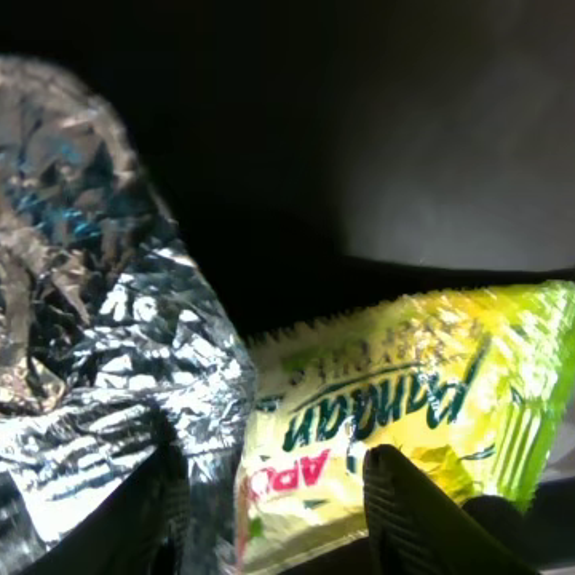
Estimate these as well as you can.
Prompt: Would a move to the left bring the gripper in line with the green-yellow wrapper at (438, 374)?
A: No B: Yes
Response: A: No

Prompt: What's the approach-axis offset to the green-yellow wrapper at (438, 374) from the fingertips?
Response: 0.010 m.

Prompt: From the wrist camera's point of view, how high or low is the green-yellow wrapper at (438, 374) relative to the gripper's aim?
Response: Up 0.014 m.

